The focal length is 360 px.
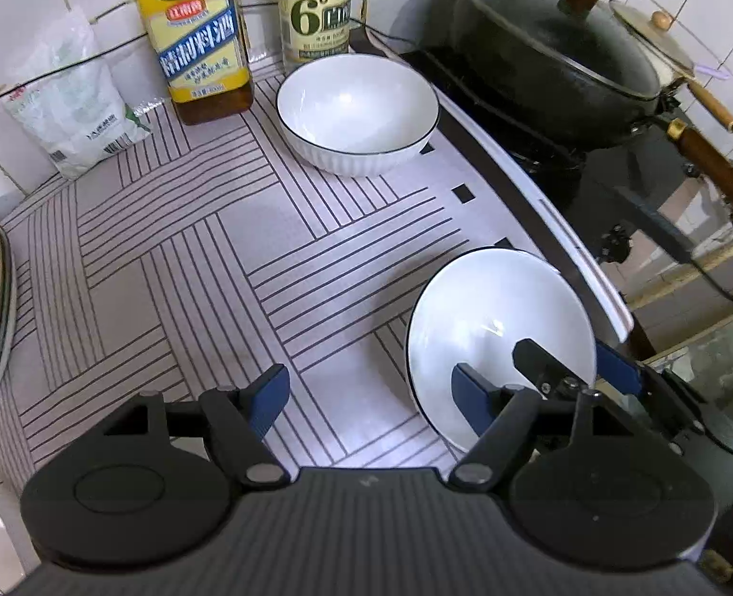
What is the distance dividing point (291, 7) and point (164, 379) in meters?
0.286

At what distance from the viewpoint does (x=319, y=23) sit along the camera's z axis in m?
0.222

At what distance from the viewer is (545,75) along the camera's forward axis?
24.2 cm

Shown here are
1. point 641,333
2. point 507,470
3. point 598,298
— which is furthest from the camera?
point 641,333

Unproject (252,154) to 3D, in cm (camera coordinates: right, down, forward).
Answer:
(-8.9, -11.1, 25.4)

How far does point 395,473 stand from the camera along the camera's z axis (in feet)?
0.203

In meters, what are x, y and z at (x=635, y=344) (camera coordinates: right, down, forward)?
(0.834, 0.152, 0.875)

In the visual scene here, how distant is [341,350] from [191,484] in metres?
0.165

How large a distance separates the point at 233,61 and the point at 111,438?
0.269 m

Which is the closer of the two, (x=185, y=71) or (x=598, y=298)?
(x=185, y=71)

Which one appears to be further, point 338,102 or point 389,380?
point 338,102

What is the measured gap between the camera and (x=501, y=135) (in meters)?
0.311

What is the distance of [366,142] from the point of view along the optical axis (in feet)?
0.862

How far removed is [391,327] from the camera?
225mm

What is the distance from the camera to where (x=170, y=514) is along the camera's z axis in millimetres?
45

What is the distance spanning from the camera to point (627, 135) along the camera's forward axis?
0.810ft

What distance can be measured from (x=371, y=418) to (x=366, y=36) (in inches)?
14.82
